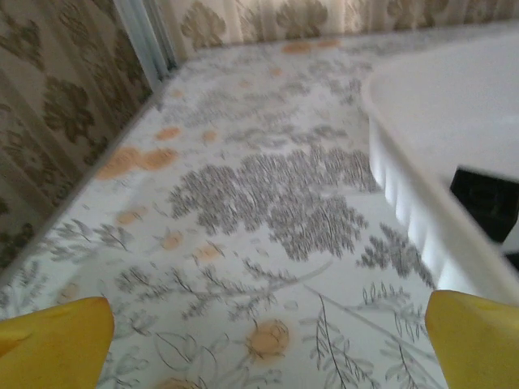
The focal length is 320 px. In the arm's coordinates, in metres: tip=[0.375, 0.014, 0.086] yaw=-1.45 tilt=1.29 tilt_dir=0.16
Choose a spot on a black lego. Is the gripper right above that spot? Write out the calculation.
Black lego: pixel (486, 198)
Where the gripper would land: (290, 385)
Offset right in the picture ~ 0.110 m
Offset up in the picture ~ 0.072 m
Picture right, in the arm's axes = (cos(yaw), sin(yaw)) = (cos(-1.45), sin(-1.45)) = (0.121, -0.993)
Picture up, in the arm's axes = (-sin(yaw), cos(yaw)) = (0.993, 0.121)
Move = offset right * picture right + offset up * picture up = 0.110 * (0.121, -0.993) + 0.072 * (0.993, 0.121) = (0.085, -0.101) m
Target = tip + move = (0.375, 0.014) + (0.085, -0.101) = (0.460, -0.087) m
Length of the move = sqrt(0.085**2 + (-0.101)**2) = 0.132 m
Lined up (within 0.02 m)? 0.132 >= 0.02, so no
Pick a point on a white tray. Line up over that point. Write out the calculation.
White tray: pixel (413, 211)
Where the gripper would land: (290, 385)
Offset right in the picture ~ 0.063 m
Offset up in the picture ~ 0.052 m
Picture right, in the arm's axes = (cos(yaw), sin(yaw)) = (cos(-1.45), sin(-1.45)) = (0.121, -0.993)
Picture up, in the arm's axes = (-sin(yaw), cos(yaw)) = (0.993, 0.121)
Move = offset right * picture right + offset up * picture up = 0.063 * (0.121, -0.993) + 0.052 * (0.993, 0.121) = (0.059, -0.056) m
Target = tip + move = (0.375, 0.014) + (0.059, -0.056) = (0.434, -0.042) m
Length of the move = sqrt(0.059**2 + (-0.056)**2) = 0.081 m
Lined up to begin with (within 0.02 m)? 0.081 >= 0.02, so no
